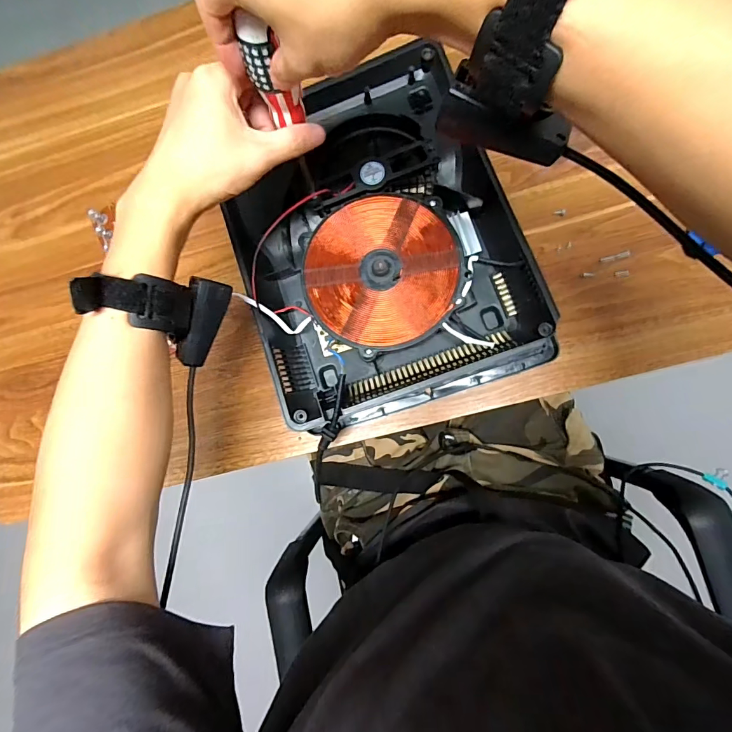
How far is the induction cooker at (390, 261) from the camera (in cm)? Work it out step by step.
Edge pixels: (329, 79), (435, 398)
Actual size ~ 35.2 cm
Apparent size = sqrt((435 - 329)**2 + (398 - 79)**2) = 336 px
Focal length ~ 410 px
Depth = focal length * actual size / apparent size = 410 * 35.2 / 336 = 43.0 cm
